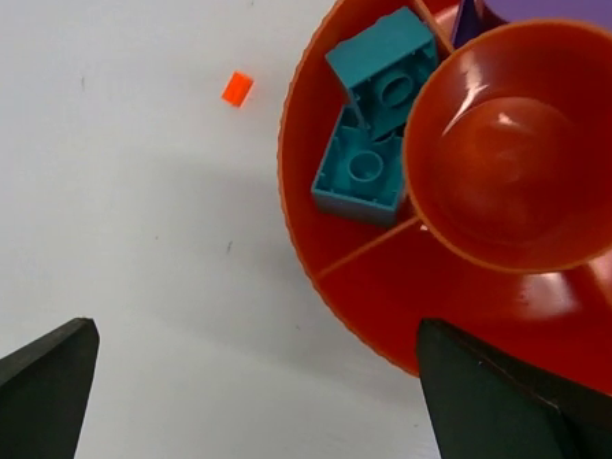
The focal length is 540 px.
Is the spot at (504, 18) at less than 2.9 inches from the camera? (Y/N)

N

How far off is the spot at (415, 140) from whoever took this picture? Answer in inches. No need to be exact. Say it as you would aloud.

six inches

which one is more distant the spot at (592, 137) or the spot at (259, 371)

the spot at (259, 371)

